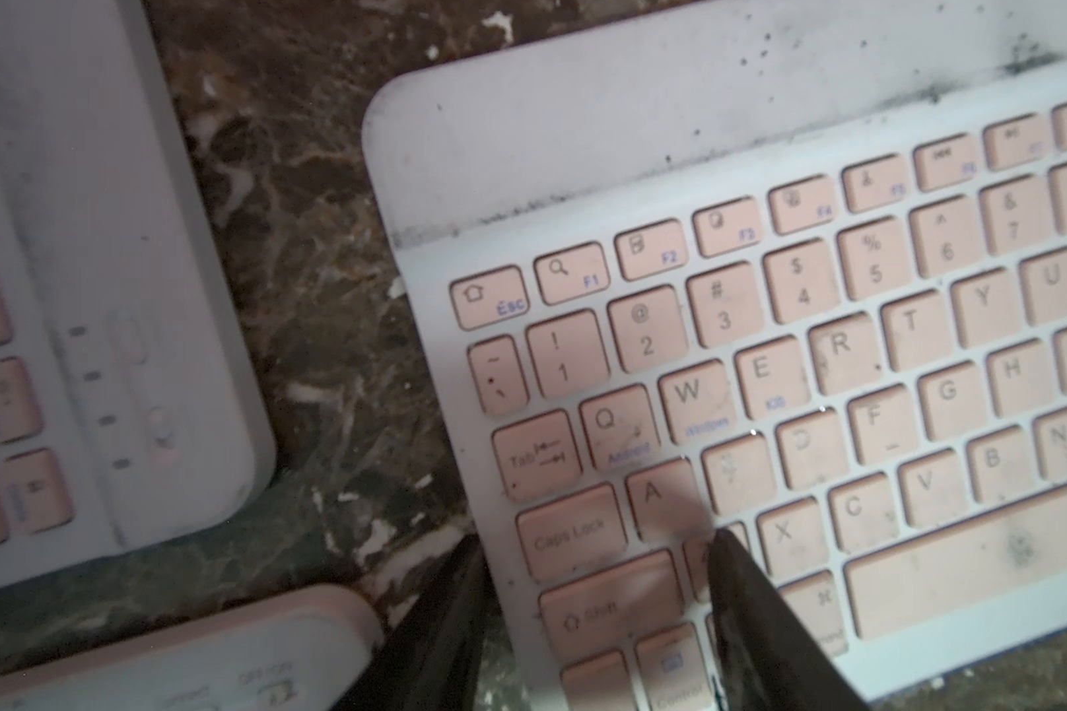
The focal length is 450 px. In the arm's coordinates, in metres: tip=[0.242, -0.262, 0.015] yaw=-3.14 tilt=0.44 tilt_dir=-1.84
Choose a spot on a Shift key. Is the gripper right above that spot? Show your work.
Shift key: pixel (625, 602)
Going straight down, the gripper lands at: (596, 556)
Offset right in the image ≈ 0.005 m
Offset up in the image ≈ -0.007 m
Image right, in the arm's axes = (cos(yaw), sin(yaw)) = (cos(-3.14), sin(-3.14)) = (-1.000, -0.002)
Image up, in the arm's axes = (-sin(yaw), cos(yaw)) = (0.002, -1.000)
Move = offset right × image right + offset up × image up = 0.005 × (-1.000, -0.002) + (-0.007) × (0.002, -1.000) = (-0.005, 0.007) m
New position = tip + move = (0.242, -0.262) + (-0.005, 0.007) = (0.237, -0.255) m
Distance to move = √((-0.005)² + 0.007²) = 0.009 m
Lined up (within 0.02 m)? 0.009 < 0.02, so yes
